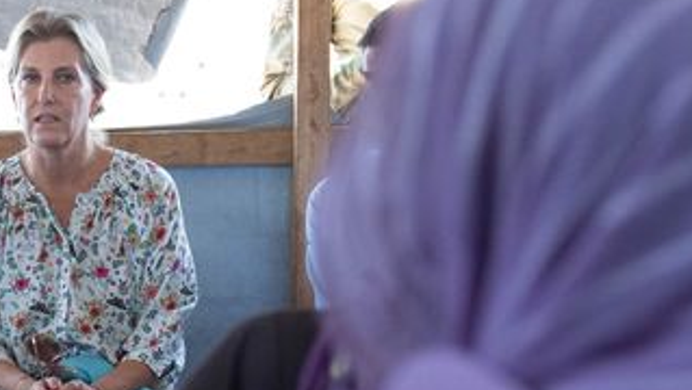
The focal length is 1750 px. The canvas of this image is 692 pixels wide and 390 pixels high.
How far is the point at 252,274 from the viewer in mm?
4184

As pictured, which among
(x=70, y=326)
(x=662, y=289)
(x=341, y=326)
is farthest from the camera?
(x=70, y=326)

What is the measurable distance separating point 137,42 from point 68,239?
76cm

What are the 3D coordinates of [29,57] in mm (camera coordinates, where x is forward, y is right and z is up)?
(3788, -690, 302)

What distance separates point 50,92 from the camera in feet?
12.3

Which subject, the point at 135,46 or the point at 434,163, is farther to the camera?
the point at 135,46

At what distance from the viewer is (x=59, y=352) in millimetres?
3685

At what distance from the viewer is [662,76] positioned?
0.87 metres

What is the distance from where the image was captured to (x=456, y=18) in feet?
3.01

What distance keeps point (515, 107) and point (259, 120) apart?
10.9ft

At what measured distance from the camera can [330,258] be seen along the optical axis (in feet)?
3.34

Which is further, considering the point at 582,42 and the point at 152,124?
the point at 152,124

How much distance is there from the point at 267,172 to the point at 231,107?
0.25 m

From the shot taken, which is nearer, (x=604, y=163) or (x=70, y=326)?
(x=604, y=163)

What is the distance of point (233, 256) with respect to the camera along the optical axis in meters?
4.18

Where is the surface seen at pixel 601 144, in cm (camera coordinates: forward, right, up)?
(86, 12, 2)

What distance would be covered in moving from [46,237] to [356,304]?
2.86 meters

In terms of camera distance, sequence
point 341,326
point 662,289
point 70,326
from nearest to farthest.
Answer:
point 662,289 < point 341,326 < point 70,326

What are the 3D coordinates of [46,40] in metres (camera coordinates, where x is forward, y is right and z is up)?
(3.81, -0.66, 0.34)

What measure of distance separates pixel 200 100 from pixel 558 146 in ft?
11.6

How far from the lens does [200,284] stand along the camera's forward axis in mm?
4191

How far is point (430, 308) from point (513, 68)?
0.13 metres

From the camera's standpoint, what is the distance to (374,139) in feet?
3.16
